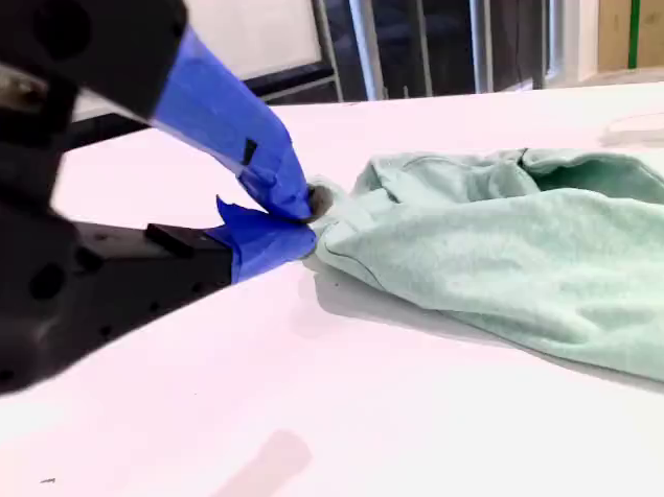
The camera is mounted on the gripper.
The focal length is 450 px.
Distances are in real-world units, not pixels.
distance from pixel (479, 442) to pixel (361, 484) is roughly 32 millimeters
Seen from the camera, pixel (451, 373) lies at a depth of 139 millimeters.
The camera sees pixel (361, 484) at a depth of 114 millimeters.
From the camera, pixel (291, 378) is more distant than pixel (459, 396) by 22 millimeters.
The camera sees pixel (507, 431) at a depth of 117 millimeters.
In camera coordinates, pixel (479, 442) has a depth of 116 millimeters.
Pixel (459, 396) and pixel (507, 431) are 17 millimeters apart.
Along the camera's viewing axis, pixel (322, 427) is 132 millimeters out.
